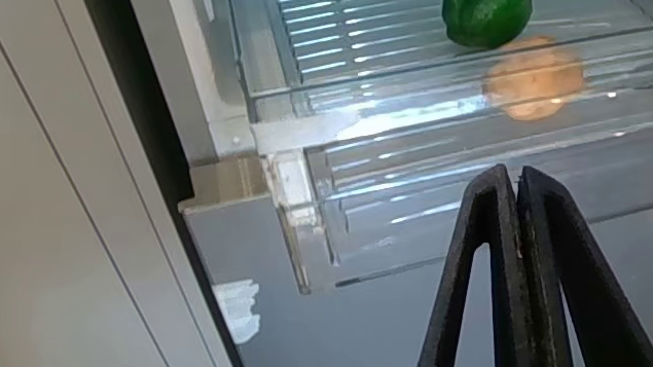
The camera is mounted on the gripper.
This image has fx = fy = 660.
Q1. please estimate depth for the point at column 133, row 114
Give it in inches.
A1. Approximately 24.9 inches.

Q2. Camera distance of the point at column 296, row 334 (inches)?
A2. 28.4 inches or so.

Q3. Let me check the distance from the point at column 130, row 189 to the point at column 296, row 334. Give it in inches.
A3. 8.7 inches

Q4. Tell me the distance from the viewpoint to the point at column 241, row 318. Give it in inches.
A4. It's about 27.2 inches away.

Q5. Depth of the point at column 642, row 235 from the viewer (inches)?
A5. About 28.6 inches.

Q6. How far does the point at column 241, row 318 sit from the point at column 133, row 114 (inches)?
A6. Around 8.6 inches.

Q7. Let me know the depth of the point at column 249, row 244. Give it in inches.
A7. It's roughly 24.8 inches from the lens.

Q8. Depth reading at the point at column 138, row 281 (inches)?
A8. The point at column 138, row 281 sits about 29.8 inches away.

